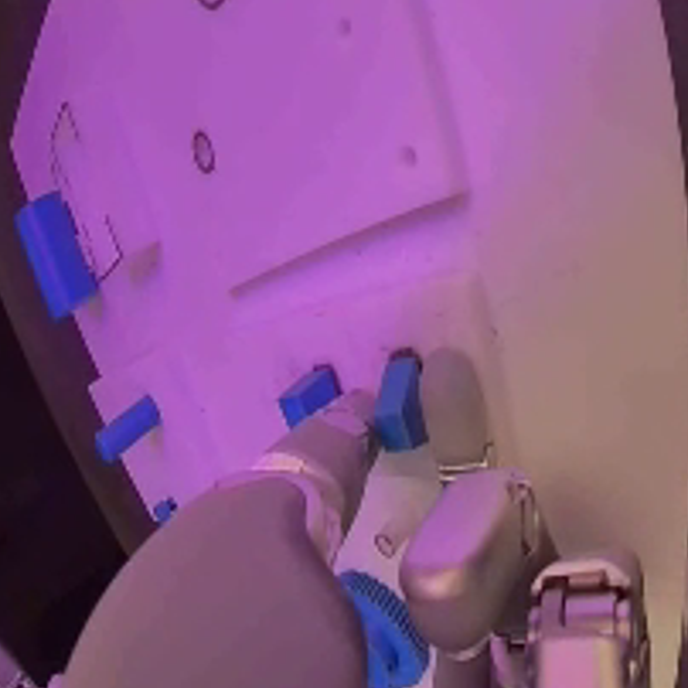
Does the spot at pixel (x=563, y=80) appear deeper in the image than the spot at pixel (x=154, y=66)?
Nope.

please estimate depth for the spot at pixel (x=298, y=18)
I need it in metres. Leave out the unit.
0.124

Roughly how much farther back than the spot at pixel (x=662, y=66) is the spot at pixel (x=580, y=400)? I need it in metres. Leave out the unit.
0.035

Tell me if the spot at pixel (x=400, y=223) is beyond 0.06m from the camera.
Yep.

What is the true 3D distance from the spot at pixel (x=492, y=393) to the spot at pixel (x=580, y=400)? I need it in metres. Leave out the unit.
0.026

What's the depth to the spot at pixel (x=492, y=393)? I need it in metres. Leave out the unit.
0.128

